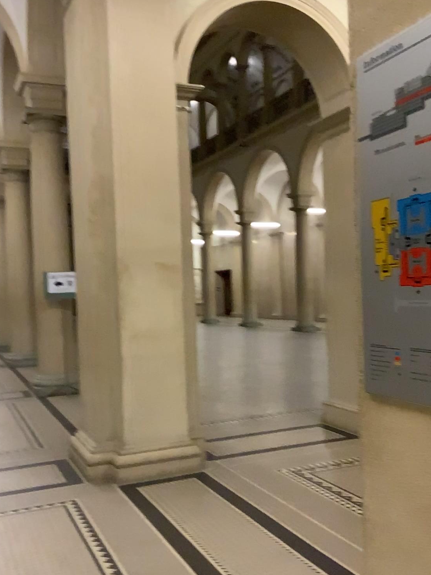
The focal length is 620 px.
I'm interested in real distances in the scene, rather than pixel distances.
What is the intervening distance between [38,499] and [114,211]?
7.22ft

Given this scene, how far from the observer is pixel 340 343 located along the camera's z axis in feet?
5.80

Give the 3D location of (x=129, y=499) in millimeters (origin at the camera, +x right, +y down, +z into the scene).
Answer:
(-607, 1494, 4394)

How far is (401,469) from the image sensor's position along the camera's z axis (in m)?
1.57

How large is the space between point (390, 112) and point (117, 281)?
355 centimetres

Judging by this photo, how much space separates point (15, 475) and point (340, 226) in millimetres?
3999

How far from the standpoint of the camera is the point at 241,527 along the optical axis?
149 inches

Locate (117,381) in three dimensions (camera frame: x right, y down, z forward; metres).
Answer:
(-0.76, 0.73, 4.87)

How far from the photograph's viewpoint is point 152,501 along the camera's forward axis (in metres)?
4.32

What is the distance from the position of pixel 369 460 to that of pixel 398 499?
0.12m

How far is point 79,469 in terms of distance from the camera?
15.9 feet

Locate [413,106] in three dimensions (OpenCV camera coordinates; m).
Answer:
(0.47, -0.43, 1.48)

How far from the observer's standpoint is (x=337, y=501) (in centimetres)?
419

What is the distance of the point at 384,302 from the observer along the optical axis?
5.26 ft

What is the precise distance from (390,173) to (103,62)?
3.87m

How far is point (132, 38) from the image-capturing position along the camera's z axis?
4.97 m

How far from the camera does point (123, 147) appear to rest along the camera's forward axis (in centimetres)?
497
